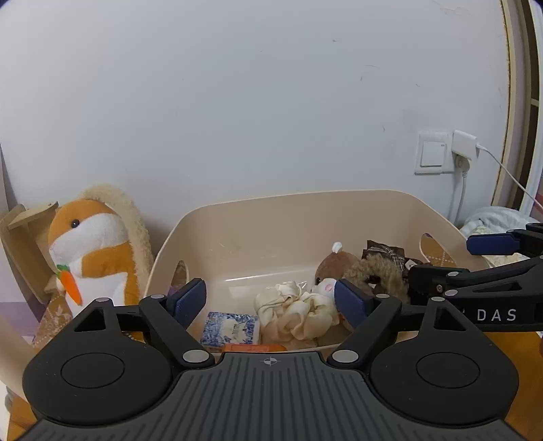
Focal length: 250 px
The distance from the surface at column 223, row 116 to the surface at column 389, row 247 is 27.5 centimetres.
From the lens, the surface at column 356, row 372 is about 5.3 centimetres away.
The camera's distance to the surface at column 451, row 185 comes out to 47.9 centimetres.
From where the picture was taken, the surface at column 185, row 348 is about 6.3 centimetres away.
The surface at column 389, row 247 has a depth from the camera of 25.2 centimetres.
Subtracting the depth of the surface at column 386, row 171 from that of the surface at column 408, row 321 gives -34.5 centimetres.
